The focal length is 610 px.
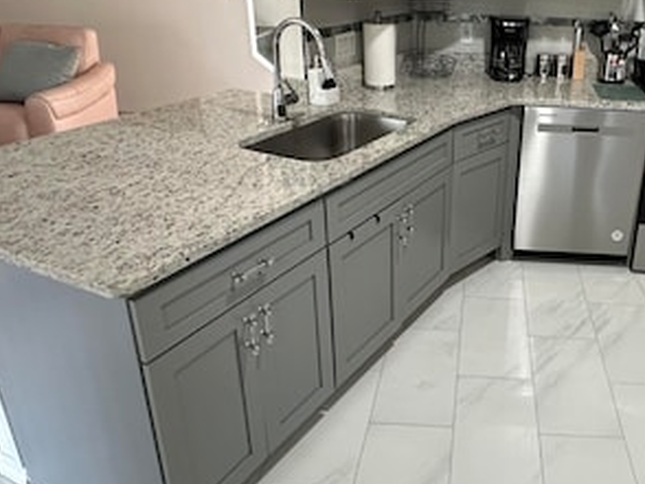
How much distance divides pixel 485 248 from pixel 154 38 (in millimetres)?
4101

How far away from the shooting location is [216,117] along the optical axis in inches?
98.3

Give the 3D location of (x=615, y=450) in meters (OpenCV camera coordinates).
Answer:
(0.99, 0.71, 1.91)

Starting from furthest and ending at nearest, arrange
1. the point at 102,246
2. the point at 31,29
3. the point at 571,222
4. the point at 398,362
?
the point at 31,29 > the point at 571,222 > the point at 398,362 > the point at 102,246

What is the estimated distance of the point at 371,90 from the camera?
290cm

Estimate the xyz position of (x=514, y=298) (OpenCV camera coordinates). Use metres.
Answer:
(0.93, 0.27, 2.79)

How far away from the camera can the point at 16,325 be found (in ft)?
5.80

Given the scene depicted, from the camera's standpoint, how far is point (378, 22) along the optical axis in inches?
114

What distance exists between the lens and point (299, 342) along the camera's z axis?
1.96 m

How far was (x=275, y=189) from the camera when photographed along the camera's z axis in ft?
5.80

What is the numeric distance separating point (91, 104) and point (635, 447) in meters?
4.11

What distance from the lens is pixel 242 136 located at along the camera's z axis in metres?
2.26

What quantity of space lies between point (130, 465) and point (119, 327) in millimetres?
441

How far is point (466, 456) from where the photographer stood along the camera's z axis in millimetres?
1986

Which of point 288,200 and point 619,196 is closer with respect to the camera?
point 288,200

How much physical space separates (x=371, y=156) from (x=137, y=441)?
1.03 meters

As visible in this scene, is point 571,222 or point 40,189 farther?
point 571,222

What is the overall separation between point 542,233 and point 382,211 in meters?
1.21

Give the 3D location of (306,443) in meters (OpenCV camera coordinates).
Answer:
(-0.03, 0.67, 2.15)

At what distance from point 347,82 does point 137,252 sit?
5.81 feet

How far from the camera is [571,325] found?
2555 mm

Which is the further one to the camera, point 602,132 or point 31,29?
point 31,29

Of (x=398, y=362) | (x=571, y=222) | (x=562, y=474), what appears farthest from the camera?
(x=571, y=222)
